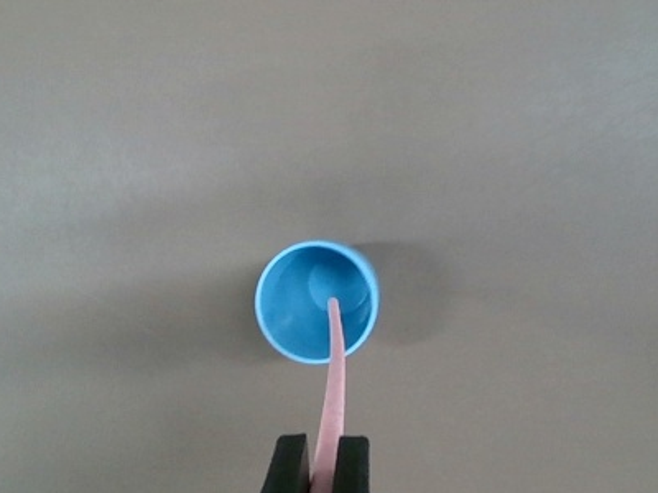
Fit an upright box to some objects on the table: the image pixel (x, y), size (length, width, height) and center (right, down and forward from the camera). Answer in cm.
1. blue cup: [295, 290]; [7.5, 7.1, 9.5]; [-0.4, 3.2, 44.1] cm

